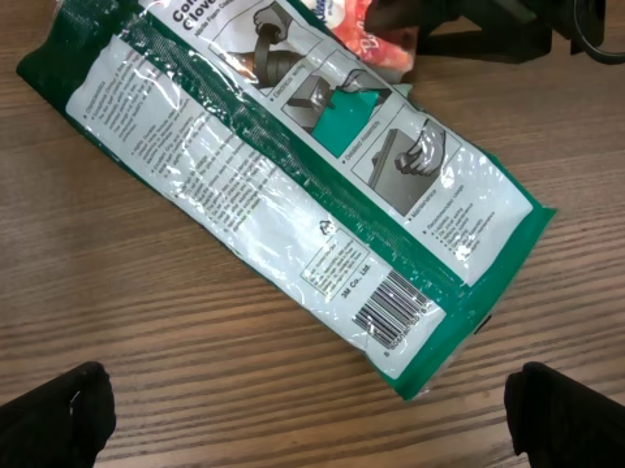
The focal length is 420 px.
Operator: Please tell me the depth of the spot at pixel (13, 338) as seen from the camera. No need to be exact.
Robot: 24 cm
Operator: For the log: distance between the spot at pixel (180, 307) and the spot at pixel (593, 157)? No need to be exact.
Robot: 29 cm
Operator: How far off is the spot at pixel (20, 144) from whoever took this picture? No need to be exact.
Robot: 24 cm
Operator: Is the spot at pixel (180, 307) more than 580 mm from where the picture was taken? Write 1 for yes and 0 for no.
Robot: 0
